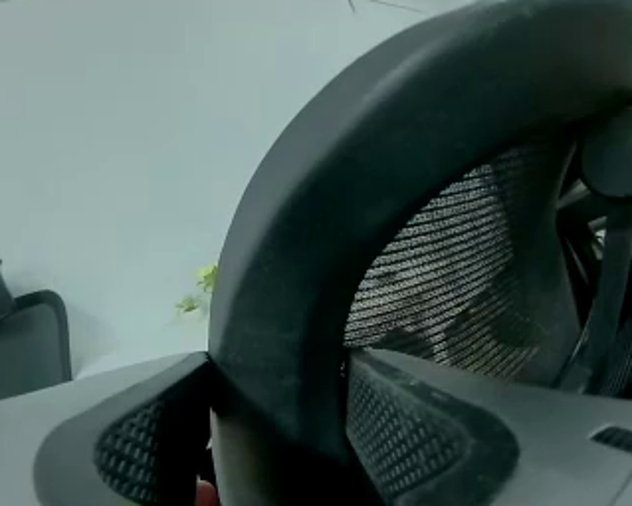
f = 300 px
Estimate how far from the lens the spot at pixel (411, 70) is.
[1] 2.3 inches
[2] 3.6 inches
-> [2] 3.6 inches
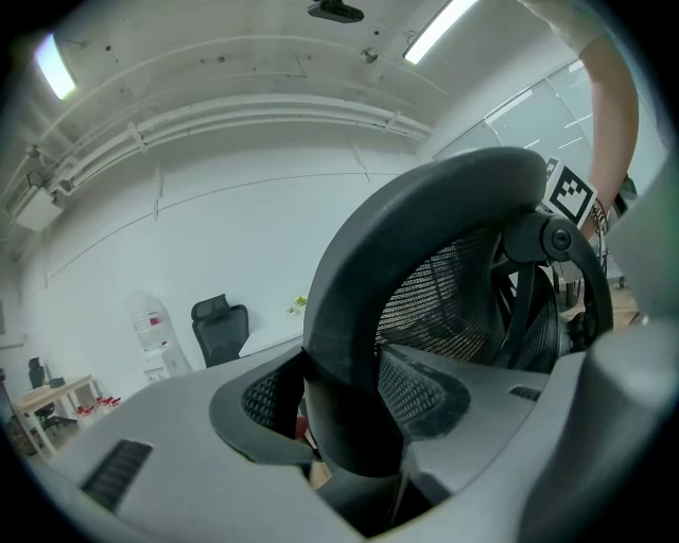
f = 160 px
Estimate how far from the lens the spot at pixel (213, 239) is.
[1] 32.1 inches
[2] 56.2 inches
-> [2] 56.2 inches
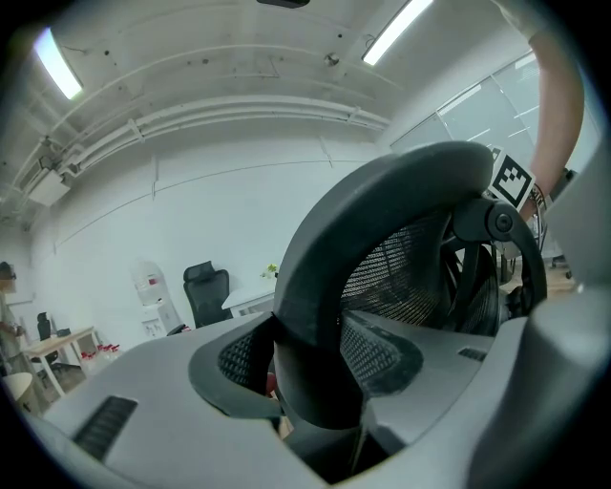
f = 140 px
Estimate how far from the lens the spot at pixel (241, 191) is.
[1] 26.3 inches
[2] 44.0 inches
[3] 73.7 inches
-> [3] 73.7 inches
